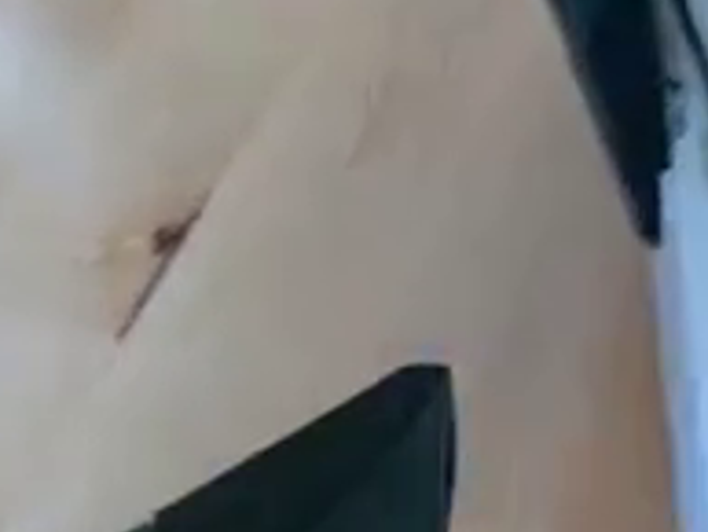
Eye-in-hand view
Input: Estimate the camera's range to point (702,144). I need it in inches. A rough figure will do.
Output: 7 in
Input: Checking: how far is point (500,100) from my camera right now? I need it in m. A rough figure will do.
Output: 0.28 m
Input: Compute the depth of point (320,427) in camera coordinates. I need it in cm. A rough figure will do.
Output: 9 cm
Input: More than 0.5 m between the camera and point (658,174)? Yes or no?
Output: no
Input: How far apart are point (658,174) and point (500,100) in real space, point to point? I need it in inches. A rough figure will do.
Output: 4 in
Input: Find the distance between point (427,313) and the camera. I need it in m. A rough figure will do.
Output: 0.24 m
